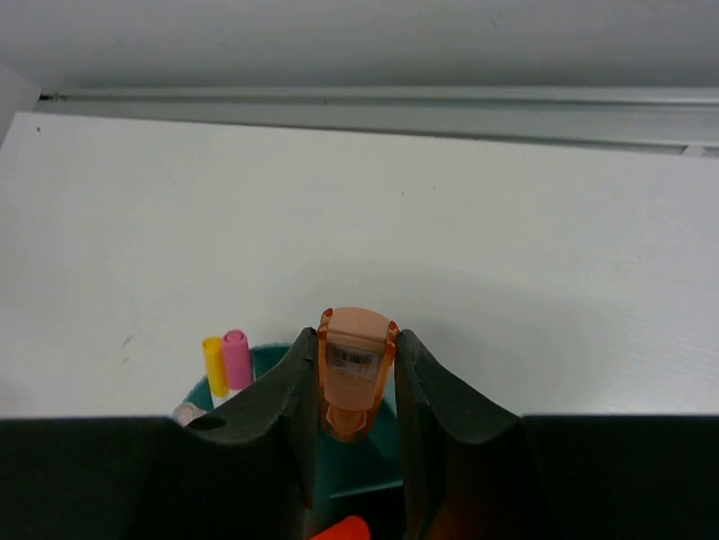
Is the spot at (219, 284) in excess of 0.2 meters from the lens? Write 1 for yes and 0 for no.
1
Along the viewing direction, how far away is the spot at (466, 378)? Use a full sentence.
The distance from the camera to the spot at (466, 378) comes out to 0.270 meters.
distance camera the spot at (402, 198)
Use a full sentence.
Measured from the camera, the spot at (402, 198) is 0.319 meters away.
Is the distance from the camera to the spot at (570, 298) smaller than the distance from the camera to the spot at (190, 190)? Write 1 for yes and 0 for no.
1
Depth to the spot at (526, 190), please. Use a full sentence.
In camera coordinates, the spot at (526, 190) has a depth of 0.285 meters.
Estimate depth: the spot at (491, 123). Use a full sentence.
The camera is separated from the spot at (491, 123) by 0.322 meters.
